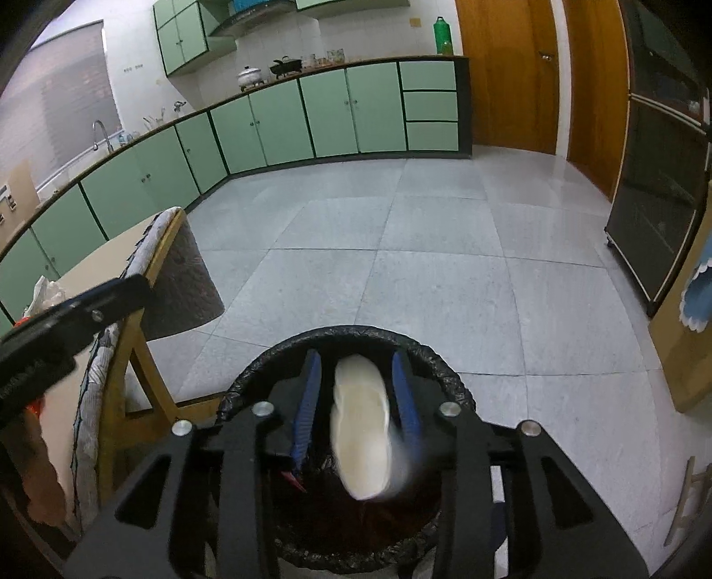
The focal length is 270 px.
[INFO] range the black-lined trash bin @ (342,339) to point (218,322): 68.3 centimetres
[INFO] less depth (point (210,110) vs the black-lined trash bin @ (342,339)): the black-lined trash bin @ (342,339)
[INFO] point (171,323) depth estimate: 52.2 centimetres
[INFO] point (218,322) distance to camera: 88.1 centimetres
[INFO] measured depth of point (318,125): 174.3 centimetres
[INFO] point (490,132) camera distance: 185.7 centimetres
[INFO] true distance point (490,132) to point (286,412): 255.4 centimetres
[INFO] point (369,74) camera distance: 139.1 centimetres
